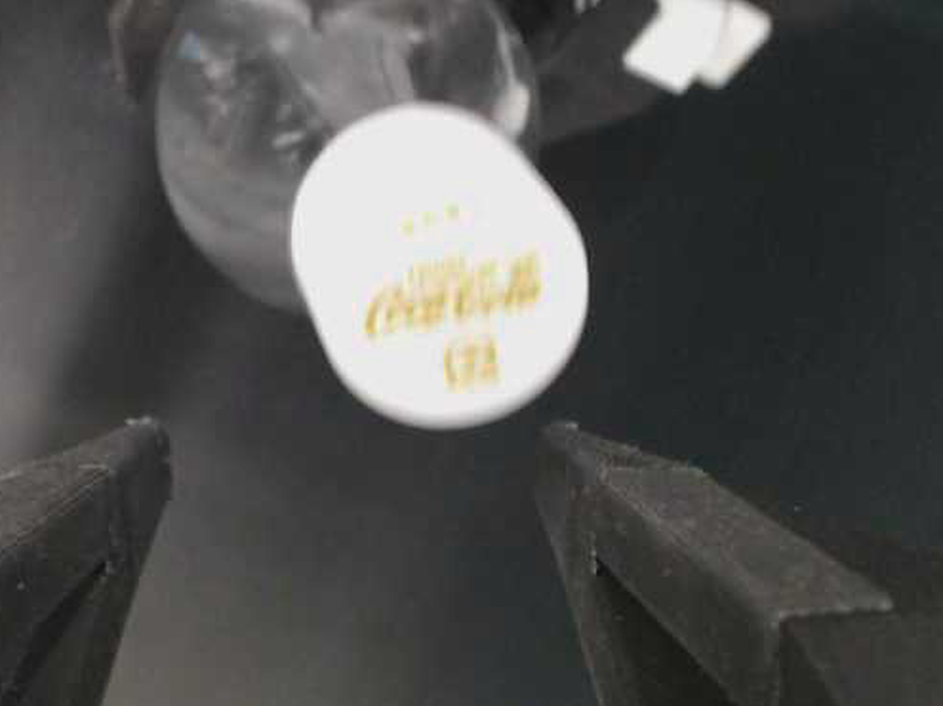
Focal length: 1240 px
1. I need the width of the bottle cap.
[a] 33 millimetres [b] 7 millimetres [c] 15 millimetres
a
